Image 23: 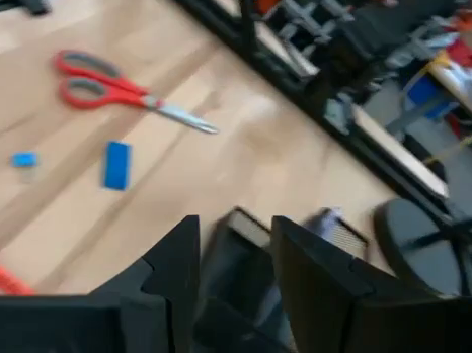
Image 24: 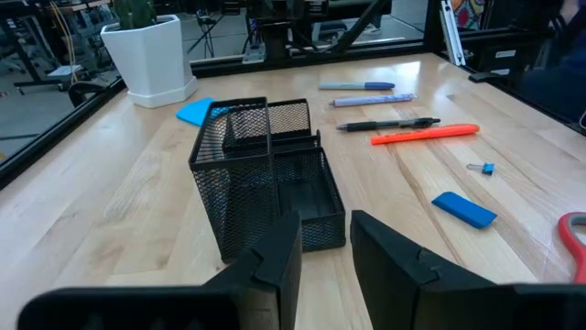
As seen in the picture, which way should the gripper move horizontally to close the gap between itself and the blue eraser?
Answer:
right
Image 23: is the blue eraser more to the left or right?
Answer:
left
